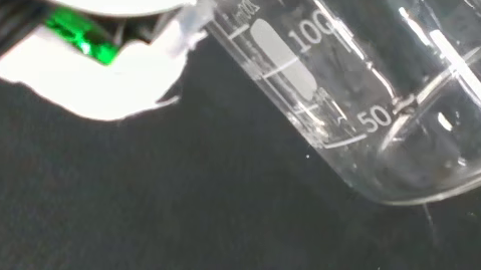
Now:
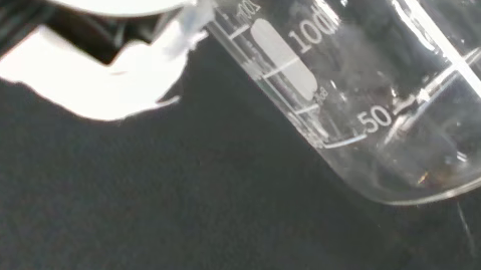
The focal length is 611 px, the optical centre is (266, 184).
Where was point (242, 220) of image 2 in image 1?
[200, 213]
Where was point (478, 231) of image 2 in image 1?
[441, 222]
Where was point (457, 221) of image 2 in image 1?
[421, 213]
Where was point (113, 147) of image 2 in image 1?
[56, 133]
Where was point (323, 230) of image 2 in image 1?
[286, 223]
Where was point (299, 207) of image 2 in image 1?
[261, 199]
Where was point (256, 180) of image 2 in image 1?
[215, 170]
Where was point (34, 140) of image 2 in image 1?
out of view
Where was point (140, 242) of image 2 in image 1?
[87, 238]
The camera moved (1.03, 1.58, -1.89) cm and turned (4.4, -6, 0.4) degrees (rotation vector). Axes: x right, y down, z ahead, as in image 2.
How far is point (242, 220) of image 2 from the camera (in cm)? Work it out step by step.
Match in image 1: (200, 213)
Lens distortion: small
Corrected for the turn = (200, 213) rotated by (-4.4, 6, -0.4) degrees = (264, 260)
Disparity in y = 260 − 220 = 40 px
Pixels from centre = 260 − 184 = 76 px
Depth = (focal length × move down − pixels from centre × move ahead) / disparity = (611 × 1.58 − 76 × (-1.89)) / 40 = (965.38 − (-143.64)) / 40 = 1109.02 / 40 = 27.7 cm
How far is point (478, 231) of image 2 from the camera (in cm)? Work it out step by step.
Match in image 1: (441, 222)
Lens distortion: small
Corrected for the turn = (441, 222) rotated by (-4.4, 6, -0.4) degrees = (515, 270)
Disparity in y = 270 − 231 = 39 px
Pixels from centre = 270 − 184 = 86 px
Depth = (focal length × move down − pixels from centre × move ahead) / disparity = (611 × 1.58 − 86 × (-1.89)) / 39 = (965.38 − (-162.54)) / 39 = 1127.92 / 39 = 28.9 cm
